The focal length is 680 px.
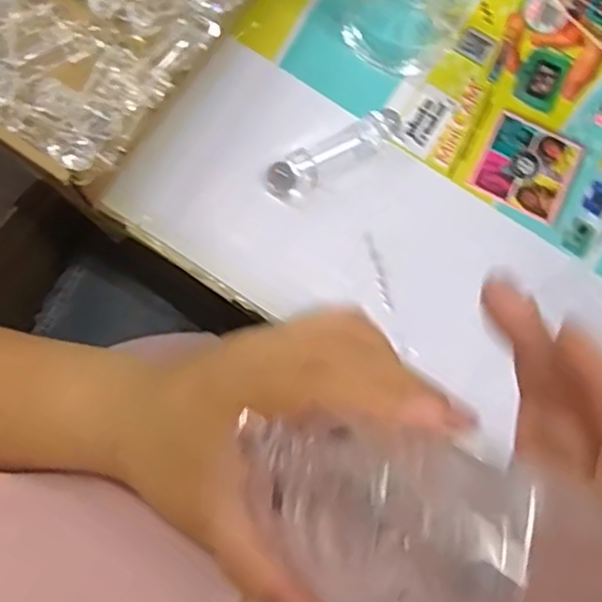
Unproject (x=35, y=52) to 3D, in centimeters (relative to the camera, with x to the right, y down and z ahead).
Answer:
(-17.3, -16.3, 42.3)

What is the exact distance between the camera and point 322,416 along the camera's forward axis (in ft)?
0.753

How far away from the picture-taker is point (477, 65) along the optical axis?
0.460 meters

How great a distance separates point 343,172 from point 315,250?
5.6 centimetres

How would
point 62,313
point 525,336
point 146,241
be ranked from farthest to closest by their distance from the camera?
point 62,313
point 146,241
point 525,336

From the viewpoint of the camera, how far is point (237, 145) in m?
0.449

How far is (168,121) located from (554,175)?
10.46 inches

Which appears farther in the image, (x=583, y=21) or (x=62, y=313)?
(x=62, y=313)

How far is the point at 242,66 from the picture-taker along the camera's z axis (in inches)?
17.56

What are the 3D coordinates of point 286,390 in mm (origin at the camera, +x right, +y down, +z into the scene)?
(-5, 29, 239)

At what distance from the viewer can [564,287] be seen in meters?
0.440

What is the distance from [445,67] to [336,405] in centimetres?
31.7

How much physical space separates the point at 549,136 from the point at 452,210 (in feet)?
0.294

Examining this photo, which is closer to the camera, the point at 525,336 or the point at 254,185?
the point at 525,336

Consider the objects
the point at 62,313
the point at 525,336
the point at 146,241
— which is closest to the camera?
the point at 525,336

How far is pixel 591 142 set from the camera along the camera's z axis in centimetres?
45.6

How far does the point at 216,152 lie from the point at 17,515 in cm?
25.5

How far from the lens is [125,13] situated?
42.1 centimetres

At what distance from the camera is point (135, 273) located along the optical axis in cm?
54.9

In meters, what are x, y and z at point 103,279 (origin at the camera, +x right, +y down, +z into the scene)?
(-0.164, -0.021, 0.562)

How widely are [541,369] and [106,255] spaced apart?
418mm

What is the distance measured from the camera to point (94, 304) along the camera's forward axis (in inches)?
22.30

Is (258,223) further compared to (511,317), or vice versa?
(258,223)
